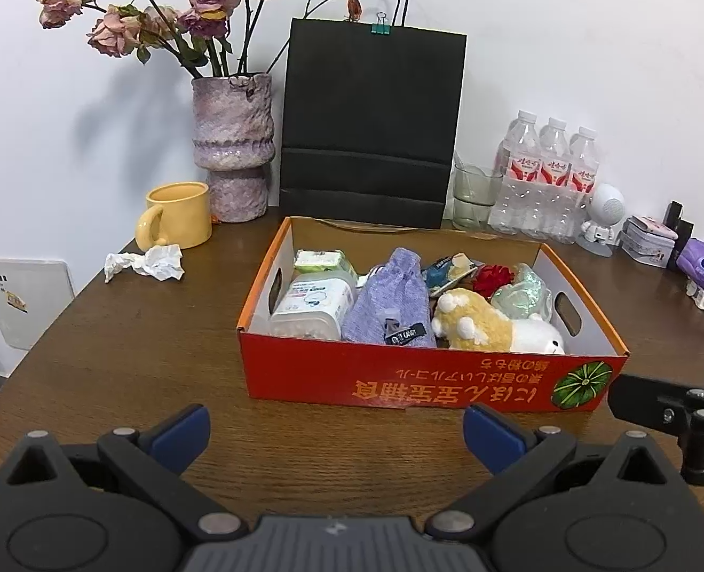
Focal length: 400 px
Can you tell if the wipes pack at 320,261 is closer to the camera than the yellow mug at 177,216? (Y/N)

Y

the plush toy at 495,325 vs the crumpled tissue at 148,264, which is further away

crumpled tissue

Now determine: the purple pouch at 393,304 or the black paper bag at 372,122, which is farther from the camera?

black paper bag

From this vantage point, how far off is the vase at 233,149 (mm)? A rough figure will do.

560

How far is the purple pouch at 393,304 away from point 36,473 (mm)? A rough figure will do.

354

How far is point 63,429 from me, looking through this camera (mm)? A rough figure will do.

257

Say whether the red cardboard box at 425,384 sits closer to the lens than the red flower at 495,275 does. (Y/N)

Y

